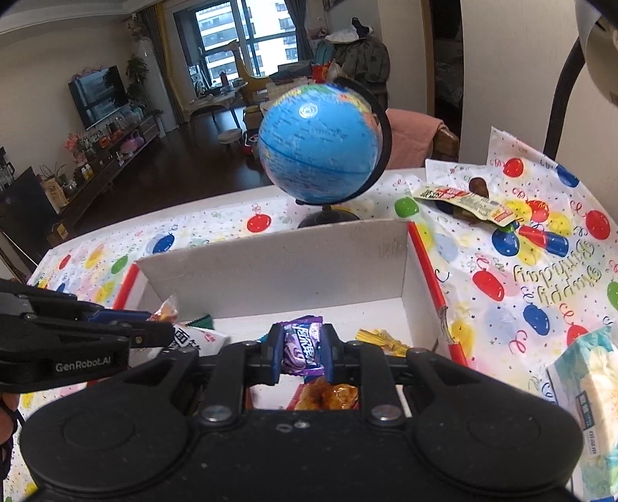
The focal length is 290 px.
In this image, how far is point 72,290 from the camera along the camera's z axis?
1.415 feet

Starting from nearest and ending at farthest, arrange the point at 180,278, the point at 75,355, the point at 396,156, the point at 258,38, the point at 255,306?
the point at 75,355, the point at 180,278, the point at 255,306, the point at 396,156, the point at 258,38

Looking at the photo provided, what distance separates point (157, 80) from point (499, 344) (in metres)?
5.03

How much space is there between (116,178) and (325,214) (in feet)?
11.89

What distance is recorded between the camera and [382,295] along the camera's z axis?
30.6cm

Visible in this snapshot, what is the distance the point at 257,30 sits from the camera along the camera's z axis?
3.41 m

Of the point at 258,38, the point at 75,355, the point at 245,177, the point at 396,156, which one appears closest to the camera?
the point at 75,355

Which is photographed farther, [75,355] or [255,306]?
[255,306]

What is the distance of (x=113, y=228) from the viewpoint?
562 millimetres

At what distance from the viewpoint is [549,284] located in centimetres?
26.4

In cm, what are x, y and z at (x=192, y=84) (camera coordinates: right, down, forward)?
(-184.1, -296.0, 385.4)

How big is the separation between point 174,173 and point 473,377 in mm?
3010

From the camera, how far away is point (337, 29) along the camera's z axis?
2555 mm

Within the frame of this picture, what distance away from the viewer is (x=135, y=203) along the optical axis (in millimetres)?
2315

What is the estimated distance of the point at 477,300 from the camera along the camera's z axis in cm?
27.5

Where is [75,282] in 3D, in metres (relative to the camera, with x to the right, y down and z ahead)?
(-0.462, 0.038, 0.447)

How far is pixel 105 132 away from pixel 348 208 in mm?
3863

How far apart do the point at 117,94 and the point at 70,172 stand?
1.60 meters

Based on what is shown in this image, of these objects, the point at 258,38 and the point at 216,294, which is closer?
the point at 216,294

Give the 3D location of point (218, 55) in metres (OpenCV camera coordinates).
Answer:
(-1.381, -3.393, 3.645)

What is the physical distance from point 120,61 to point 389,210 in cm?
477.9

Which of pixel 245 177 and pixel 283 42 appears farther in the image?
pixel 283 42

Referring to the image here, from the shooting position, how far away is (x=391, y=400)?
61 mm
